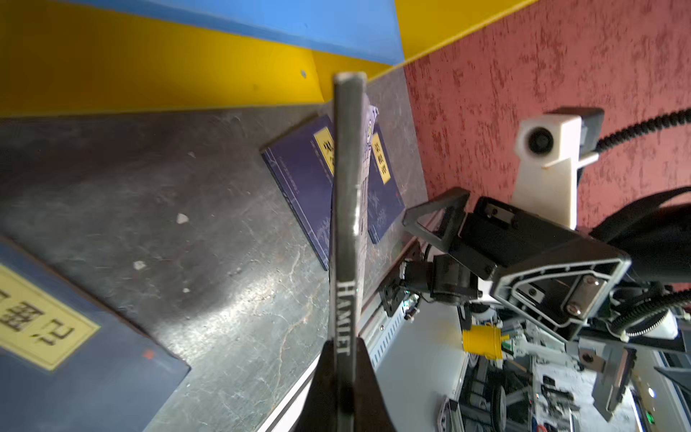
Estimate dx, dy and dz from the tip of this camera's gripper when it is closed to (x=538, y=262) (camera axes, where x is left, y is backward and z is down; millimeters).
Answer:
(-124, -58, -23)

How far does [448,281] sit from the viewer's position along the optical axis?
432mm

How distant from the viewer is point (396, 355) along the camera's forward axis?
51.3 cm

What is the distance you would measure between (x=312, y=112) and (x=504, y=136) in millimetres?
519

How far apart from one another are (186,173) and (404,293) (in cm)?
46.1

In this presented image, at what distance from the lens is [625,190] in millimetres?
524

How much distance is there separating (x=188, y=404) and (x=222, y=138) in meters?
0.247

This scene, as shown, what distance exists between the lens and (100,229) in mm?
189

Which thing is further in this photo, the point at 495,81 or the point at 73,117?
the point at 495,81

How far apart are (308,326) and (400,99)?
526mm

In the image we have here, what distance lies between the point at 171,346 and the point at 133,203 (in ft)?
0.404

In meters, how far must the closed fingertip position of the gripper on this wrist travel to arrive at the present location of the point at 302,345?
0.268

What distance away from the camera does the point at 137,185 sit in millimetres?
207

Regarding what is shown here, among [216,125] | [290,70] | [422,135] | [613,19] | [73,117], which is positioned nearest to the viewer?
[73,117]

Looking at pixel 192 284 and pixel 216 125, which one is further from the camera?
pixel 216 125

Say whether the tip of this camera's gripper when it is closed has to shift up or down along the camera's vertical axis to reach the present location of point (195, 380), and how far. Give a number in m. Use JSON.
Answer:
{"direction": "down", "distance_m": 0.097}

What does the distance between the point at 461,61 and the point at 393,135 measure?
267 millimetres

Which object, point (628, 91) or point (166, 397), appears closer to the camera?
point (166, 397)

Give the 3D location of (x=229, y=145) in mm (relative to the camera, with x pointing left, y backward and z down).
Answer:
(126, -270, -71)

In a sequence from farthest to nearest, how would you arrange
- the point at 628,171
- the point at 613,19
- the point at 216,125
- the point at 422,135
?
the point at 422,135 > the point at 628,171 > the point at 613,19 > the point at 216,125

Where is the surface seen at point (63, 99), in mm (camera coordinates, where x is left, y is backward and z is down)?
(200, -174, -77)

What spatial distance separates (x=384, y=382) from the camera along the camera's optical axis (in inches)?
18.58

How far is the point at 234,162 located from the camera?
27.3 cm

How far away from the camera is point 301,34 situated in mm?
166

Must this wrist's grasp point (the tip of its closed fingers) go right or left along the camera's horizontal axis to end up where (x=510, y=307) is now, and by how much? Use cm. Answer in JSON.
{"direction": "right", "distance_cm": 10.8}

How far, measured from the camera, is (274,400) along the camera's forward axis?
29.4 cm

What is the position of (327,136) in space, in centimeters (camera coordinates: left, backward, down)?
(2.4, -37.0, -11.1)
